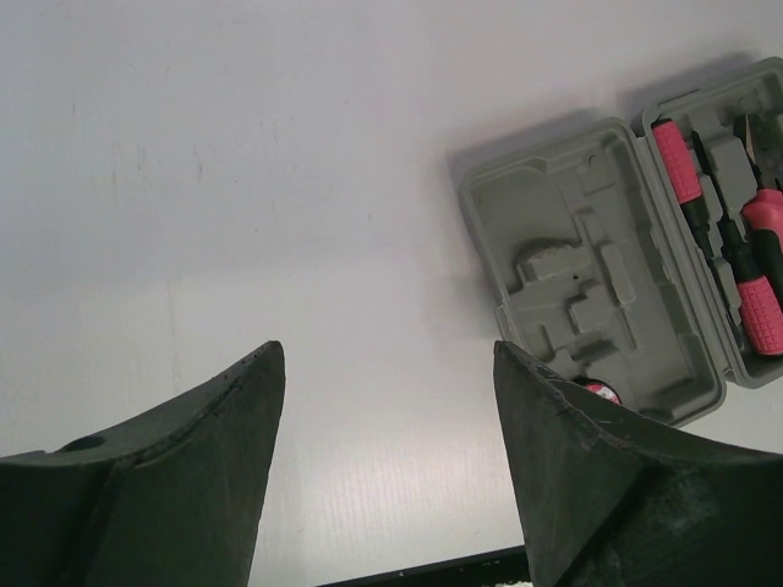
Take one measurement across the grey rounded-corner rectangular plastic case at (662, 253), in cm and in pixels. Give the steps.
Physical span ~ 19.8 cm
Edge pixels: (613, 119), (719, 404)
Span in the image = sqrt((719 - 613)**2 + (404 - 119)**2) = 304 px
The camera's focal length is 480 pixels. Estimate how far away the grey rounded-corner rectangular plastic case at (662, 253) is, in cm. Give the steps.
Distance from the camera = focal length * physical span / span in the image = 480 * 19.8 / 304 = 31.3 cm
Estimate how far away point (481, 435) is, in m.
0.309
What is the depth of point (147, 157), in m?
0.282
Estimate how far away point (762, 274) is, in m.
0.323
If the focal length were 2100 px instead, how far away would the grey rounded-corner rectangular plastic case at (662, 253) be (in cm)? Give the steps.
Distance from the camera = focal length * physical span / span in the image = 2100 * 19.8 / 304 = 136.8 cm
